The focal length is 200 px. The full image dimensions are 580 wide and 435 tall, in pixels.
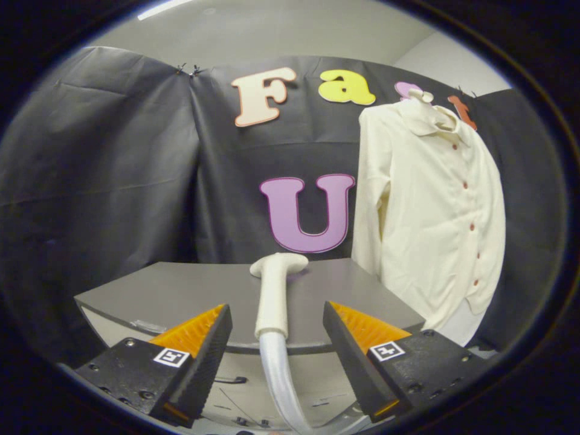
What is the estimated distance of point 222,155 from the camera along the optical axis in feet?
2.103

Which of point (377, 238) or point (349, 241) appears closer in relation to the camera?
point (377, 238)

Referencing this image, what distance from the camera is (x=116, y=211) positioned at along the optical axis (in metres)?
0.368

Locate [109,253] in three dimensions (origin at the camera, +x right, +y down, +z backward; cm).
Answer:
(-45.3, 9.8, -33.4)

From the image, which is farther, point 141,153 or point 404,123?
point 141,153

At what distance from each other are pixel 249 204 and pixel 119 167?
1.494 ft

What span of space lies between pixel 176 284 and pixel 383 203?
15.98 inches

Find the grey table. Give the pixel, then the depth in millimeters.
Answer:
(178, 290), 281 millimeters

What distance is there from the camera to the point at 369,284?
28.5cm

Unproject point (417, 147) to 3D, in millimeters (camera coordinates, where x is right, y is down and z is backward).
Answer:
(247, -157, -302)

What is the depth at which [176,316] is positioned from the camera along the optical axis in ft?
0.633

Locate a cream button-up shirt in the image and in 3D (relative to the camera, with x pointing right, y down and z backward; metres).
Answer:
(432, 211), at (0.258, -0.016, -0.291)

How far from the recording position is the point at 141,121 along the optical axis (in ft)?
1.378

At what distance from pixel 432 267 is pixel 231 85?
36.97 inches

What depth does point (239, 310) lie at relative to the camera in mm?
225

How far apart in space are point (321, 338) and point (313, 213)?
1.721ft

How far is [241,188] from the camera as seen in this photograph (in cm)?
66.4

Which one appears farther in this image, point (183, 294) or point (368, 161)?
point (368, 161)

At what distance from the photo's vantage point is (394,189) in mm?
300
